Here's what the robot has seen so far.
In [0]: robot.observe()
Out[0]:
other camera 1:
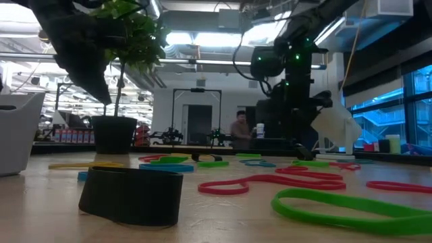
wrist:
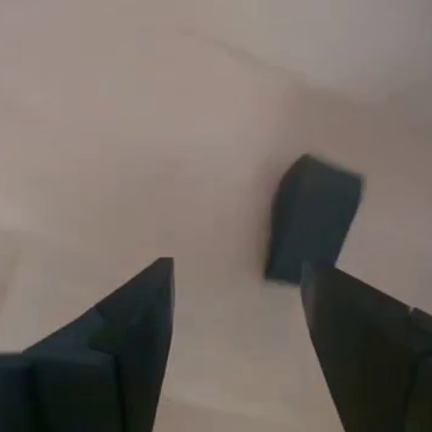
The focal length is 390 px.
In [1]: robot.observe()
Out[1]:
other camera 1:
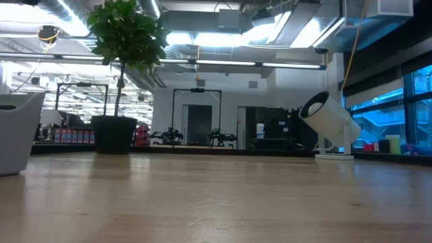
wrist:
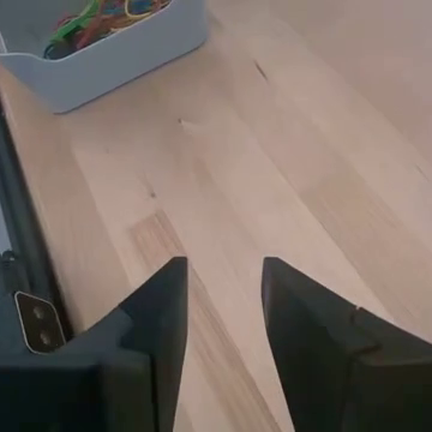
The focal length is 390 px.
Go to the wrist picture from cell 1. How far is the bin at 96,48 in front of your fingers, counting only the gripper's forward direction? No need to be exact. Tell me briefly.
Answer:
Approximately 262 mm.
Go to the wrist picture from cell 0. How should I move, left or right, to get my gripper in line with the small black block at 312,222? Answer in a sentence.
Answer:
I'd say right.
